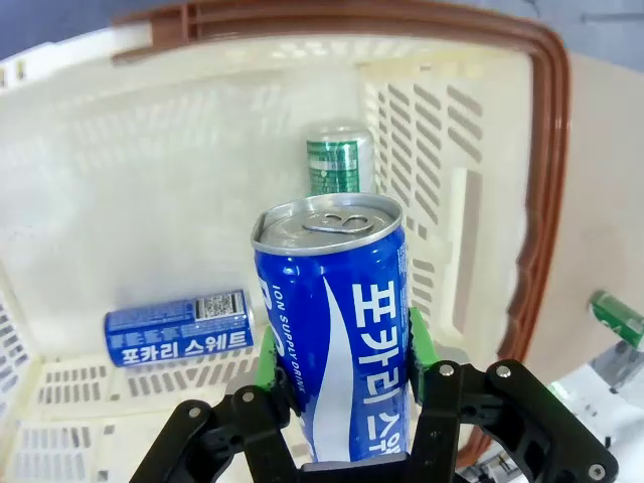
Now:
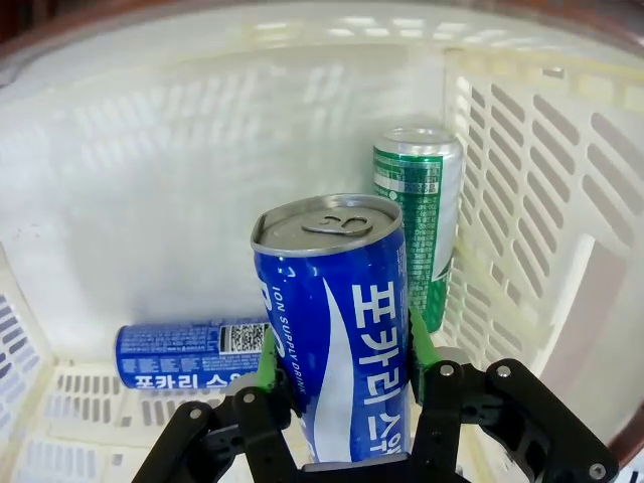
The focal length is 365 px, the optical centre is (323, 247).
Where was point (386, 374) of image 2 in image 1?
moved
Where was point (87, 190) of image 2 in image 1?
[79, 191]
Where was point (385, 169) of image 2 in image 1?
[316, 155]
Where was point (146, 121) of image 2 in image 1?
[131, 131]
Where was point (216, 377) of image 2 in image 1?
[194, 343]
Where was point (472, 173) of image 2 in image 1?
[383, 154]
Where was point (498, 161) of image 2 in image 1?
[397, 138]
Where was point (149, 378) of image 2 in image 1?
[135, 351]
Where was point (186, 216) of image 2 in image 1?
[163, 208]
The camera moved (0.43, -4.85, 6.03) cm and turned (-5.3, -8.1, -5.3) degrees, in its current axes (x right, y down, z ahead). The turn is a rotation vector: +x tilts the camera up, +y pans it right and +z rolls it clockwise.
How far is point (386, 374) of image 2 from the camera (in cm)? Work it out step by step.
Match in image 1: it moved, so can't triangulate
Depth by eye ≈ 12.0 cm
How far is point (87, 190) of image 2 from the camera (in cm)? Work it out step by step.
Match in image 1: (79, 191)
Lens distortion: too large to triangulate
Depth by eye ≈ 21.6 cm
